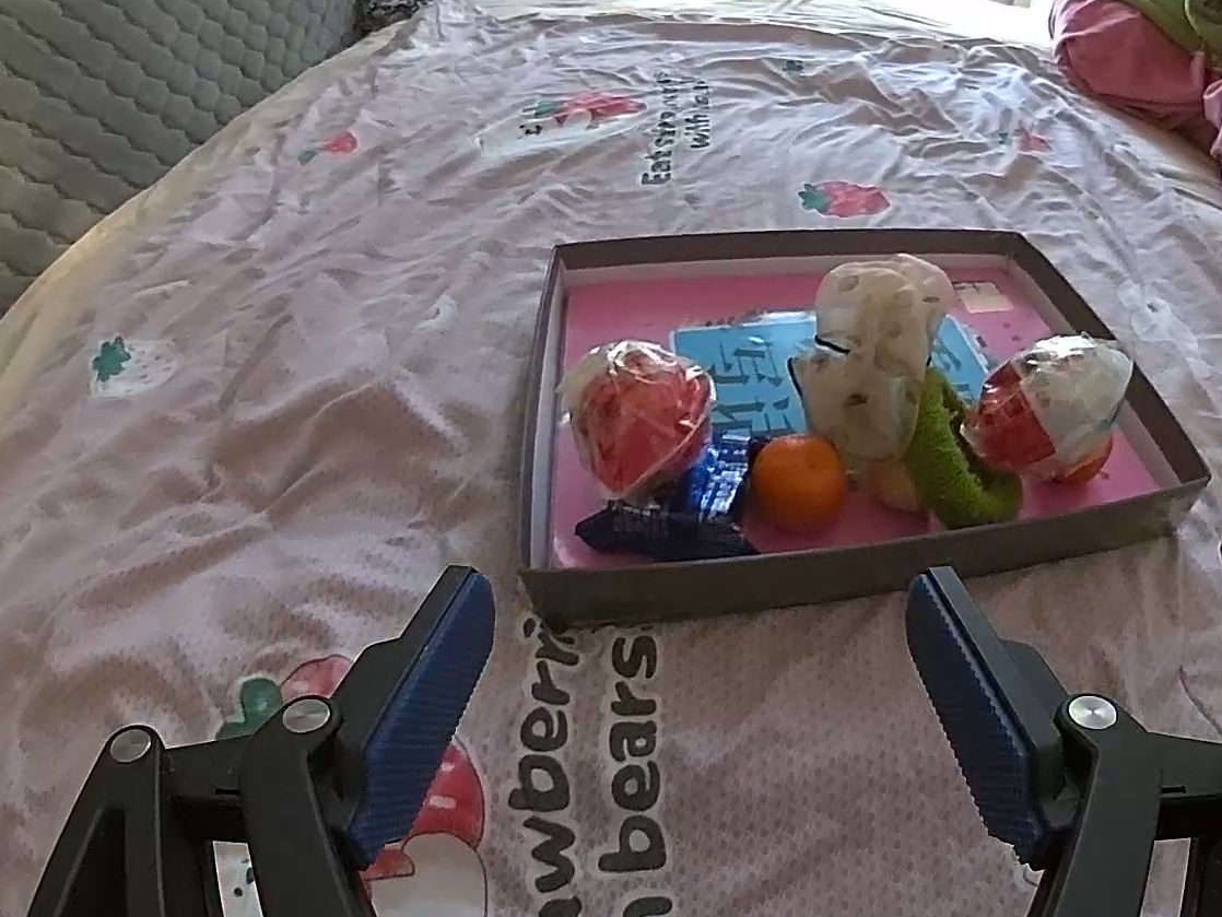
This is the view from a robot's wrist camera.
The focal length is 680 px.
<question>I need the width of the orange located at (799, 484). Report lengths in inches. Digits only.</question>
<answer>1.5</answer>
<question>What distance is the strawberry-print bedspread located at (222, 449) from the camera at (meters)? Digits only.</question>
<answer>0.285</answer>
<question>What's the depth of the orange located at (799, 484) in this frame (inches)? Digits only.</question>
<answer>10.1</answer>
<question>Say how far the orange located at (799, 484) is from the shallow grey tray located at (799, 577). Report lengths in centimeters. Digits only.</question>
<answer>3.8</answer>
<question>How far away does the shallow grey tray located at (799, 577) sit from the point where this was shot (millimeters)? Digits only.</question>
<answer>236</answer>
